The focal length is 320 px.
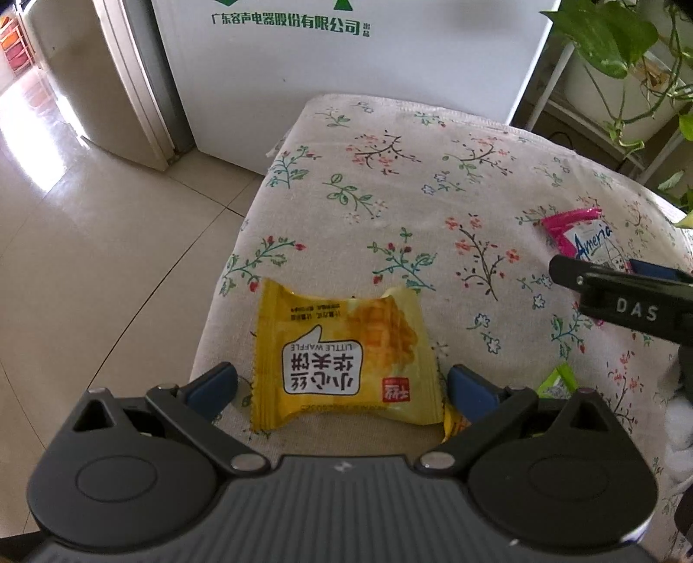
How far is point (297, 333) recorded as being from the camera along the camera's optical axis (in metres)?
0.144

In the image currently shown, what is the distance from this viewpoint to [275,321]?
0.146 m

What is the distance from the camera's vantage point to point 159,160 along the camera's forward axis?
0.540 m

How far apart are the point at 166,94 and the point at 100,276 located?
0.361 m

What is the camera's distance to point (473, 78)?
230mm

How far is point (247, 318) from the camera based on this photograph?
16.1cm

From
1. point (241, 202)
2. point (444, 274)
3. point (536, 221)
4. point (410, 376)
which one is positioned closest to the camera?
point (410, 376)

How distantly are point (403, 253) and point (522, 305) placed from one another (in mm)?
78

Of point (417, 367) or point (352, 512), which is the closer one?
point (352, 512)

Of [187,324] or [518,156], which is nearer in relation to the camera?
[518,156]

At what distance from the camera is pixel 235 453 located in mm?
63

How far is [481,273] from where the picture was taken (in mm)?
178

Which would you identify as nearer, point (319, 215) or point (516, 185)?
point (319, 215)

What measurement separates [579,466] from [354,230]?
0.539 ft

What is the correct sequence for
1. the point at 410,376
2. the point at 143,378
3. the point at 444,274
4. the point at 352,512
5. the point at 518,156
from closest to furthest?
the point at 352,512
the point at 410,376
the point at 444,274
the point at 518,156
the point at 143,378

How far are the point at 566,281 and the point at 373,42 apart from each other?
270 mm

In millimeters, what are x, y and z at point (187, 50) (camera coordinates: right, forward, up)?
(-233, 339, 361)

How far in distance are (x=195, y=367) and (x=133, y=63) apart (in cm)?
54.1

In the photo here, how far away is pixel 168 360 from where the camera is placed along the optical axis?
1.410 ft

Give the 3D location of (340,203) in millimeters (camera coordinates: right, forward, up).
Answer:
(-2, 198, 55)

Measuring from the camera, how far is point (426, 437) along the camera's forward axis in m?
0.136

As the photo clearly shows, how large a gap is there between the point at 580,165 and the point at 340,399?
325 mm

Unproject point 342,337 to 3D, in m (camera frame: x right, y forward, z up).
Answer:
(0.000, 0.141, -0.020)
